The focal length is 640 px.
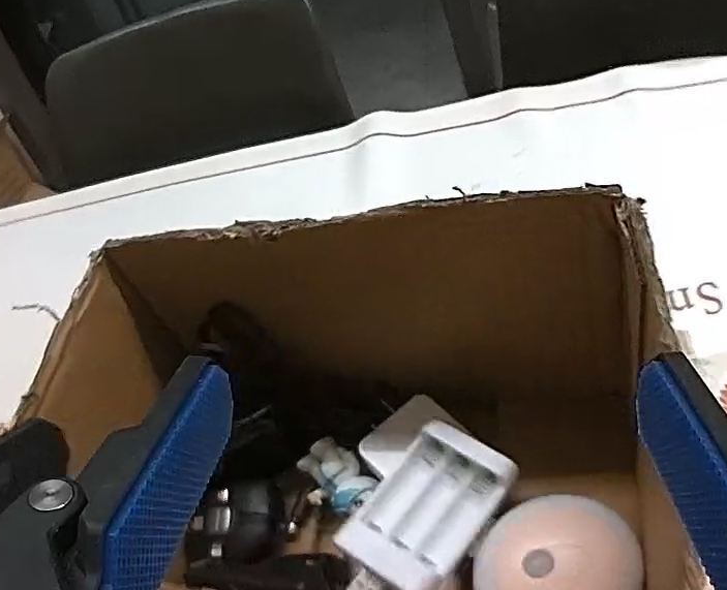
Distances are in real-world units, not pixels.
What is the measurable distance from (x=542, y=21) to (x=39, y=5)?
1413mm

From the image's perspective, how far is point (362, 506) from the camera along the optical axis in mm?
271

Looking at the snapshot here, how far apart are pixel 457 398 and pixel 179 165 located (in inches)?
16.12

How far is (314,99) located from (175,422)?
0.55 metres

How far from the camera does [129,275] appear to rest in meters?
0.29

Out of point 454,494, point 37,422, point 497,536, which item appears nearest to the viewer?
point 37,422

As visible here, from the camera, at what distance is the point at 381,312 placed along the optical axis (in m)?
0.28

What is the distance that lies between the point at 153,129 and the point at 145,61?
0.07 meters

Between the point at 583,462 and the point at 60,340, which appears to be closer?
the point at 60,340

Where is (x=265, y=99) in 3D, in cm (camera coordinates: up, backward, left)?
(19.3, -61.4, 10.1)

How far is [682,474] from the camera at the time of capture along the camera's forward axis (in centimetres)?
8.7

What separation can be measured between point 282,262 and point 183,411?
0.17 m

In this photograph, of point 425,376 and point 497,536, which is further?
point 425,376

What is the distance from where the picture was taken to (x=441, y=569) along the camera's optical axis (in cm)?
24.7

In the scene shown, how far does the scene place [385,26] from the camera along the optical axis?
87.65 inches

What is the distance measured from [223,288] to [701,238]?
0.936ft

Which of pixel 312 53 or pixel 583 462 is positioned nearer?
pixel 583 462

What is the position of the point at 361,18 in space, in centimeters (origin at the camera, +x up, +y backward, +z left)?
(107.6, -232.8, 2.2)

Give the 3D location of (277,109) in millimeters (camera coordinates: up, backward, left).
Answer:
(183, -615, 88)

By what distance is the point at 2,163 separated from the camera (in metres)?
1.58

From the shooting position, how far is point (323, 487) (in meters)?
0.31

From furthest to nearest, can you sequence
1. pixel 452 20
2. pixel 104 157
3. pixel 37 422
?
pixel 452 20 → pixel 104 157 → pixel 37 422

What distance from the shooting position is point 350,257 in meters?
0.26
